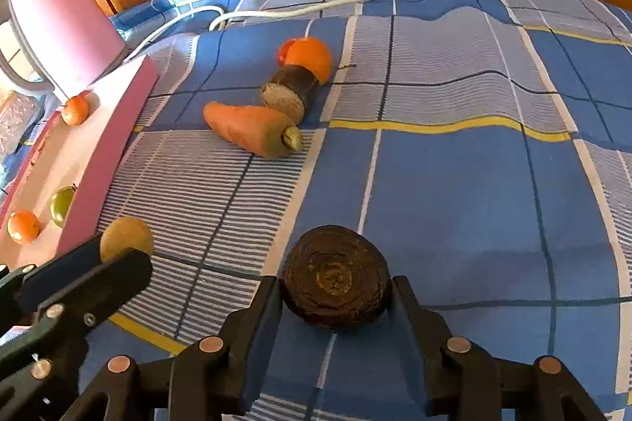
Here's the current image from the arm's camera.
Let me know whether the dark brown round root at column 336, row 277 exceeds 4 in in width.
No
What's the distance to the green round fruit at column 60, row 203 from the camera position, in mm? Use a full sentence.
The camera is separated from the green round fruit at column 60, row 203 by 170 mm.
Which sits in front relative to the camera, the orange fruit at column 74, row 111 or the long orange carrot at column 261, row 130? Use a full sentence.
In this photo, of the orange fruit at column 74, row 111 and the long orange carrot at column 261, row 130, the one closer to the camera is the long orange carrot.
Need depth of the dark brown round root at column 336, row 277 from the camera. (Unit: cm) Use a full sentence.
Measured from the camera, the dark brown round root at column 336, row 277 is 10.9 cm away.
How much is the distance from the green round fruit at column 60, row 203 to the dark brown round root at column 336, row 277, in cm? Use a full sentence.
The real-world distance between the green round fruit at column 60, row 203 and the dark brown round root at column 336, row 277 is approximately 21.3 cm.
